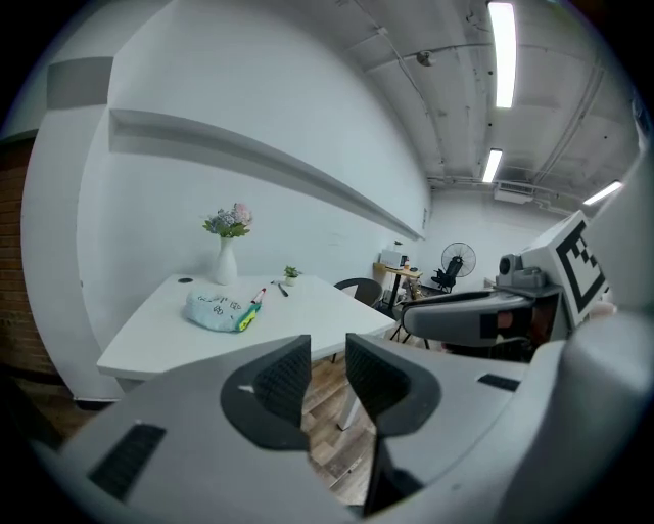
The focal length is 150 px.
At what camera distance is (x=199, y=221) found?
25.54 inches

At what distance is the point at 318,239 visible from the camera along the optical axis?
1.312 m

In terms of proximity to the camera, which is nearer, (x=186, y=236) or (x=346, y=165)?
(x=186, y=236)

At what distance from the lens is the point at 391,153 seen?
173.7cm

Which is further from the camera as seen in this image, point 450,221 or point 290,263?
point 450,221

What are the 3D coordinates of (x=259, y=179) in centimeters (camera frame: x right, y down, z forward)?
(-42.4, -50.2, 83.0)

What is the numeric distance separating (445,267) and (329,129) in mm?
4455

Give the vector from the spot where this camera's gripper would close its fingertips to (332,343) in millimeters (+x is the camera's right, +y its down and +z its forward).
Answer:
(2, 151, 248)

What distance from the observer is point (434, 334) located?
3.84 inches

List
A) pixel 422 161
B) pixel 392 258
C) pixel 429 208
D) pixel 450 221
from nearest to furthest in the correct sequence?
pixel 392 258
pixel 422 161
pixel 450 221
pixel 429 208

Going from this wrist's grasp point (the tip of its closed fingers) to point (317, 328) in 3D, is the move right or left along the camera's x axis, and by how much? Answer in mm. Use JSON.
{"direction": "left", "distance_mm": 40}

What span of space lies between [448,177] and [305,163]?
4.339 m

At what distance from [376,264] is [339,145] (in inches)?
65.14

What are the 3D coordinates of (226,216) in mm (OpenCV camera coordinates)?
(-365, -162, 480)

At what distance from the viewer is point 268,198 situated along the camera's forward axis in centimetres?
90.6

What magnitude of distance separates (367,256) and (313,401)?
66.75 inches

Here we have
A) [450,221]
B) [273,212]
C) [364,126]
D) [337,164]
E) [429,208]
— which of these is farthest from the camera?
[429,208]

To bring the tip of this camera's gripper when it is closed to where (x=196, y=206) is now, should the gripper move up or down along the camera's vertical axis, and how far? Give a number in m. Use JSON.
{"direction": "up", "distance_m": 0.336}

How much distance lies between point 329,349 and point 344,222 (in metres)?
1.340

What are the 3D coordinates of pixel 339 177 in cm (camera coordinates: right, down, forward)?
(8.9, -66.6, 112.8)

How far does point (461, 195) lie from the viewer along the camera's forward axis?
347.6cm

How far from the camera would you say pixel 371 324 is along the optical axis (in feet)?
1.559

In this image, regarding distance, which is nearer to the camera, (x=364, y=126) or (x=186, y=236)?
(x=186, y=236)

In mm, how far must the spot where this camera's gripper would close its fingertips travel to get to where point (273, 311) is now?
411

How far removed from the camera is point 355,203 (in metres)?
1.591

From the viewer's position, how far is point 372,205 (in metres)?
1.702

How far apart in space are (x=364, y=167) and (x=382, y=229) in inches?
43.41
